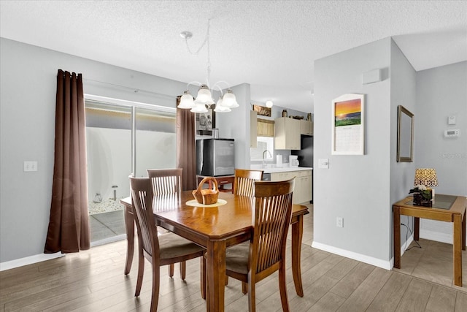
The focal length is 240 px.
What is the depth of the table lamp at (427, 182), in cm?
286.1
